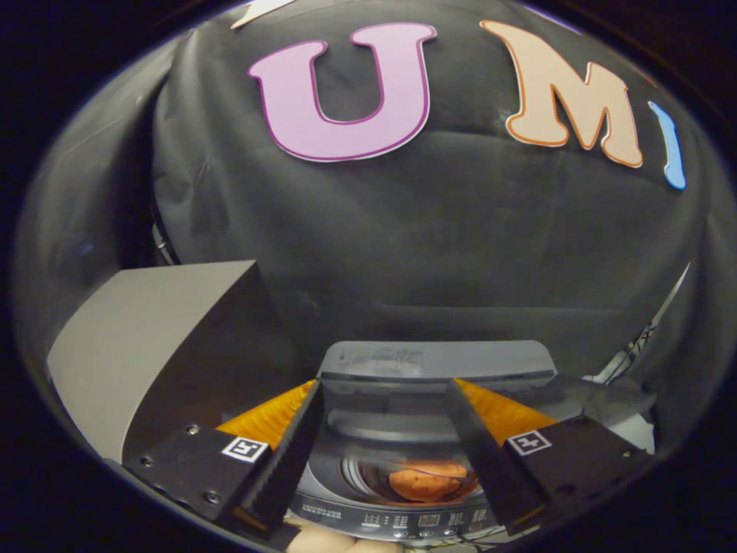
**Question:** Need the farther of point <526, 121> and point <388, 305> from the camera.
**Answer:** point <388, 305>

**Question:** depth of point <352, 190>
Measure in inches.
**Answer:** about 14.3 inches

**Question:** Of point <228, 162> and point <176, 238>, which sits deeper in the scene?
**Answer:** point <176, 238>

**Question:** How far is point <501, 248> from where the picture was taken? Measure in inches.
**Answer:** about 14.4 inches

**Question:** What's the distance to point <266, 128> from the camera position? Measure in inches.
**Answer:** about 12.8 inches

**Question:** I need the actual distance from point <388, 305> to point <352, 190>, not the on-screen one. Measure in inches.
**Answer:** about 10.1 inches

